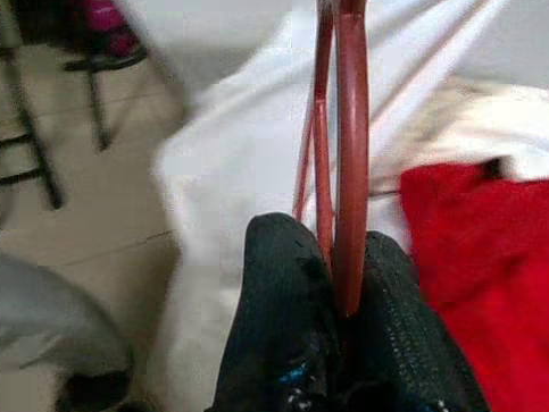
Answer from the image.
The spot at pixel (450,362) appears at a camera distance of 6 cm.
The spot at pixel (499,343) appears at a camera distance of 26 cm.
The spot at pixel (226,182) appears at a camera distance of 35 cm.
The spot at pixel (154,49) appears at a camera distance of 47 cm.
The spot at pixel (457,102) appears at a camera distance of 41 cm.
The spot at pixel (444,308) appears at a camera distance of 28 cm.
